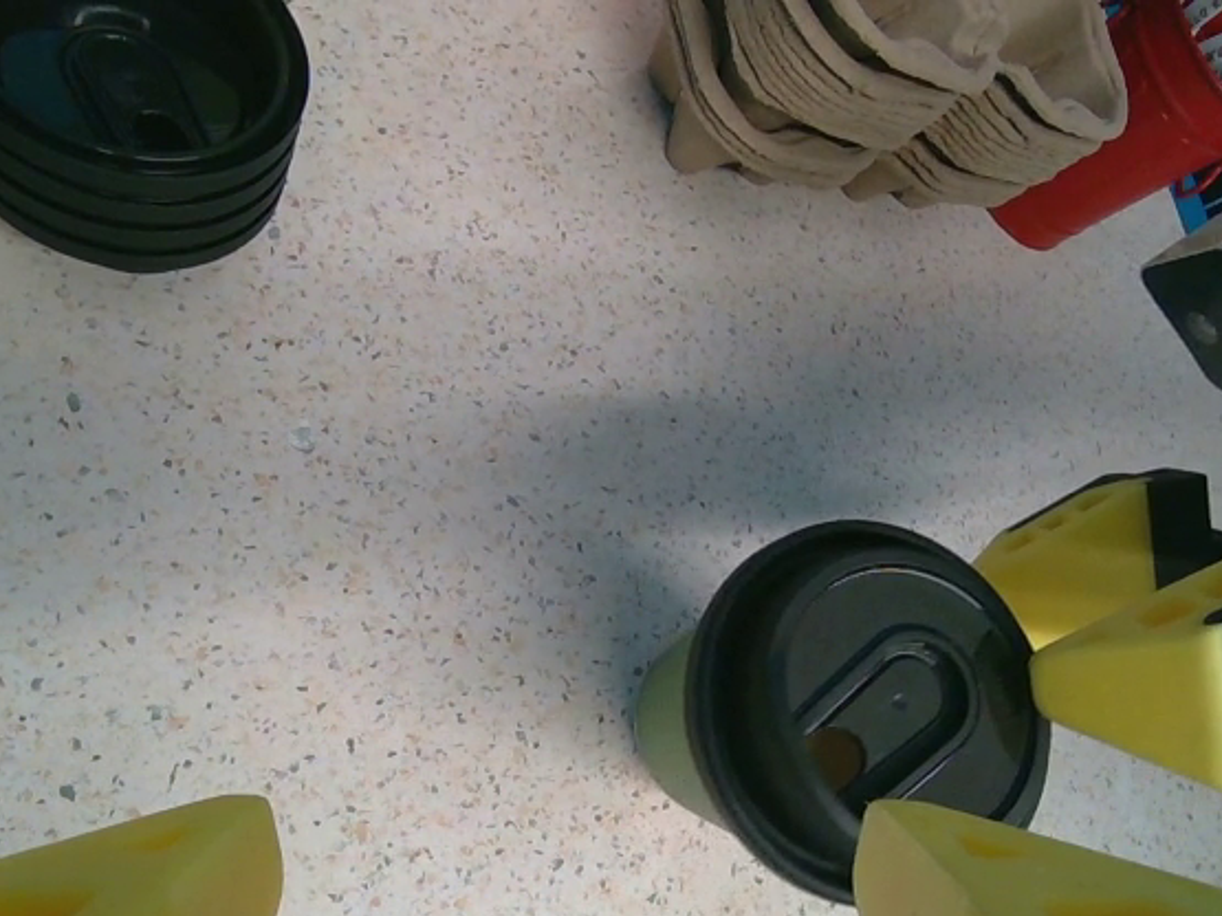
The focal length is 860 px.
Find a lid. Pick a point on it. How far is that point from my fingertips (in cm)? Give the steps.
Where the fingertips would meet: pixel (566, 842), depth: about 9.3 cm
Lid: pixel (859, 666), depth: about 20.5 cm
Forward = object depth - fingertip depth = 20.5 - 9.3 = 11.2 cm
Right of the fingertips: about 7.2 cm
Down from the fingertips: about -0.1 cm
Straight-line distance = sqrt(forward^2 + right^2 + down^2) = sqrt(11.2^2 + 7.2^2 + (-0.1)^2) = 13.3 cm
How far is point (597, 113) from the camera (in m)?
0.362
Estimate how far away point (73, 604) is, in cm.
22.7
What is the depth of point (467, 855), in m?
0.259
